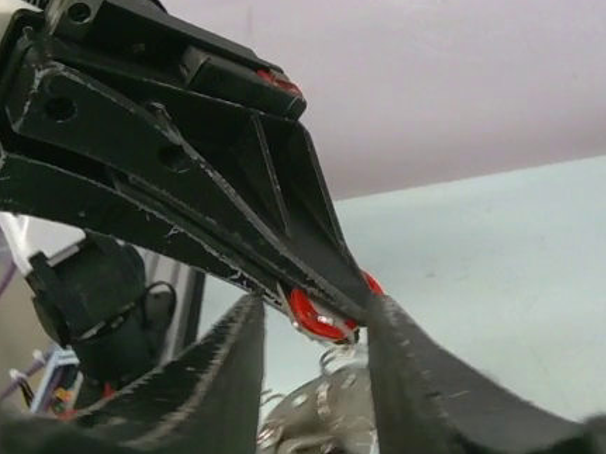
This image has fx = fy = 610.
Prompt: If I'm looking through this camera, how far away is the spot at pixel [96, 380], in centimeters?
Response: I'd say 54.7 centimeters.

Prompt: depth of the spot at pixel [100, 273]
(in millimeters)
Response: Somewhere near 493 millimeters.

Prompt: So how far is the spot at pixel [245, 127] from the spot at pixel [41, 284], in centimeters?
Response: Best guess: 32.8 centimeters.

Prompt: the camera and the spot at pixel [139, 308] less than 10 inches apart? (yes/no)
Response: No

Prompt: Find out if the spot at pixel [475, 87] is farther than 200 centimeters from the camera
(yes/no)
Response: No

